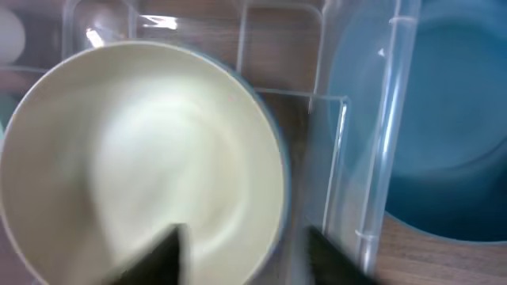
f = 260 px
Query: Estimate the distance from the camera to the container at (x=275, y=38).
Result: 22.8cm.
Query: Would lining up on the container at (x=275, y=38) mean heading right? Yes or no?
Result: Yes.
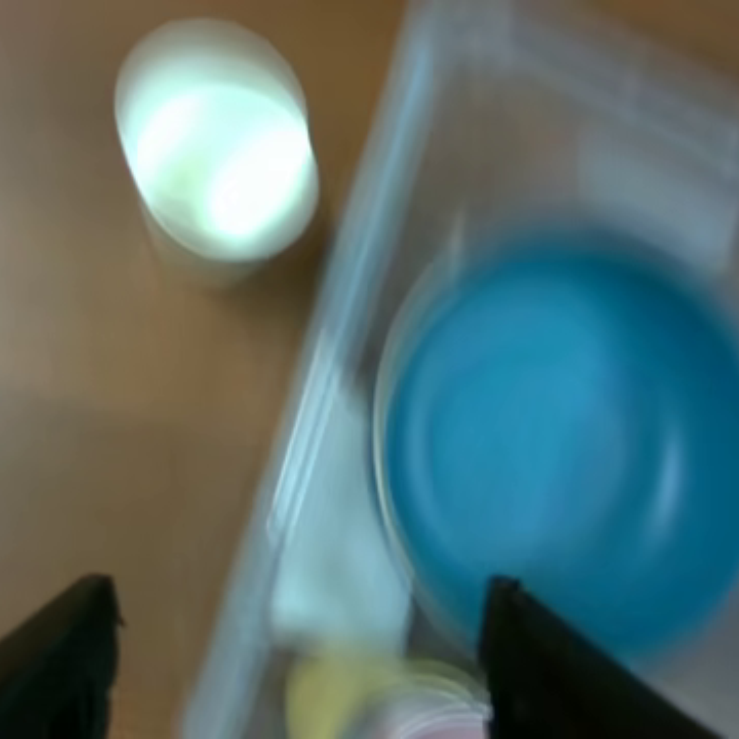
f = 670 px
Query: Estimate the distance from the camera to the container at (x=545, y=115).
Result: 40.4cm.
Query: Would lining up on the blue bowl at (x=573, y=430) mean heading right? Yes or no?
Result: Yes.
